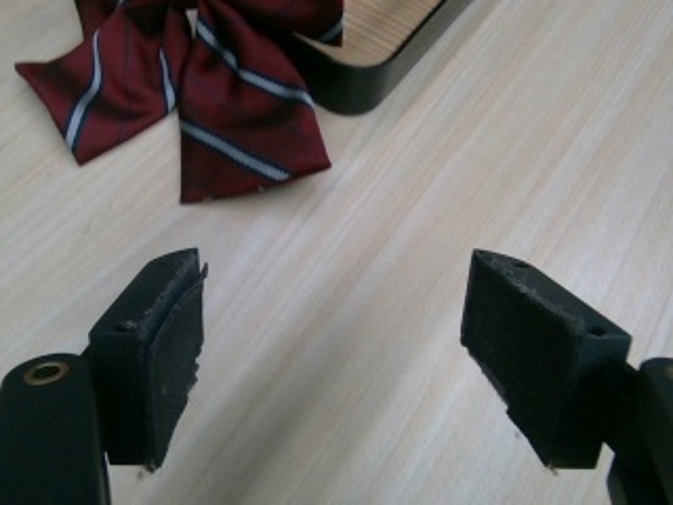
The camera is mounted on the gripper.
Point to the striped bow.
(x=186, y=89)
